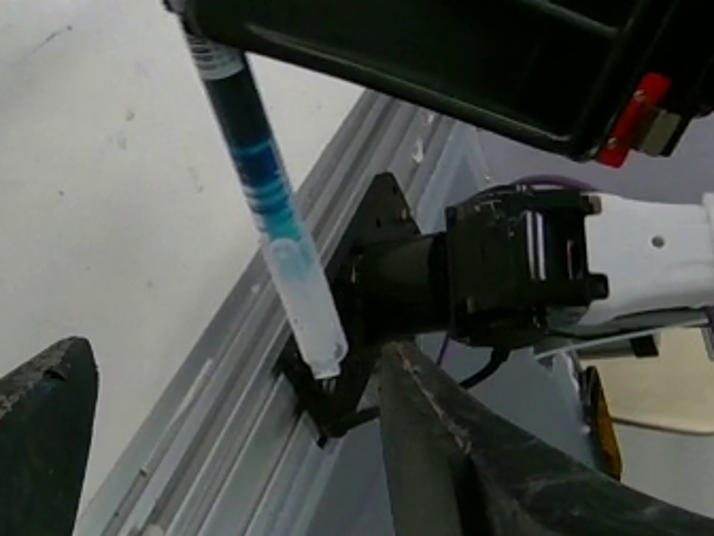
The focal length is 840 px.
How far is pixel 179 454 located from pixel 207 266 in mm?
96

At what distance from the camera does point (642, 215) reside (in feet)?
1.536

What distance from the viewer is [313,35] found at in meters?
0.146

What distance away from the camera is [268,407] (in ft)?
1.497

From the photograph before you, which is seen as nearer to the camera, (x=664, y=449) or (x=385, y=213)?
(x=385, y=213)

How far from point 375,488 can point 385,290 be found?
132mm

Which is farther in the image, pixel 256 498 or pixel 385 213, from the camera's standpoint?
pixel 385 213

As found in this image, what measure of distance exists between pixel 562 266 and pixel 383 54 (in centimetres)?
32.7

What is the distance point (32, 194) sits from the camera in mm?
331

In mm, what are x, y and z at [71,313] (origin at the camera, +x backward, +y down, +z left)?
(-340, 19, 120)

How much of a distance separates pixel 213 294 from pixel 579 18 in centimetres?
29.6

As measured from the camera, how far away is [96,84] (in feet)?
1.223

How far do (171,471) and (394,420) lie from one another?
27.8 centimetres

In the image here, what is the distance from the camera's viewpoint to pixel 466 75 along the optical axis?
0.537ft

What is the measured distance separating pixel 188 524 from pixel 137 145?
0.182 m

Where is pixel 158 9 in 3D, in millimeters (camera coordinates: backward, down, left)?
(-418, -132, 102)

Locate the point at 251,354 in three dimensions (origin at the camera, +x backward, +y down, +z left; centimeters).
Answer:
(-44.8, 4.6, 5.7)

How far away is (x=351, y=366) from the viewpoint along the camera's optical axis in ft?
1.698

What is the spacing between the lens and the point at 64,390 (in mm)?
125

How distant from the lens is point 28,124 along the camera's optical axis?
1.093ft

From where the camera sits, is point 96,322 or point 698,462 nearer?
point 96,322

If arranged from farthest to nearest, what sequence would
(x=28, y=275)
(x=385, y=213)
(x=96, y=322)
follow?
(x=385, y=213)
(x=96, y=322)
(x=28, y=275)

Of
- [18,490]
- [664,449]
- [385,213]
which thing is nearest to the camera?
[18,490]
